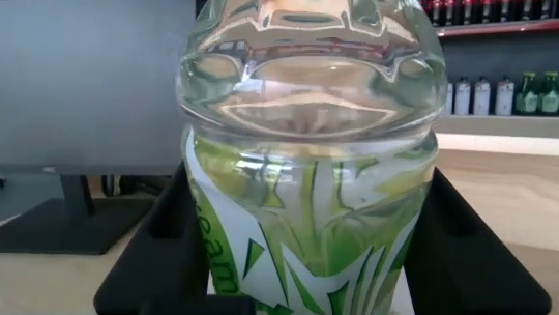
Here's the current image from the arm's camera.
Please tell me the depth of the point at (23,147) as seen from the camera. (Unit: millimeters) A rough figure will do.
616 millimeters

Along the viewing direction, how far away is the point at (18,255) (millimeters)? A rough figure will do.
559 millimeters

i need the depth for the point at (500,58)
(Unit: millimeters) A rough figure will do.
1620 millimeters

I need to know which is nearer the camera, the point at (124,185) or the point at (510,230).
the point at (510,230)

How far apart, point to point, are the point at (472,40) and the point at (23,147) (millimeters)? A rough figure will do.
1825 millimeters

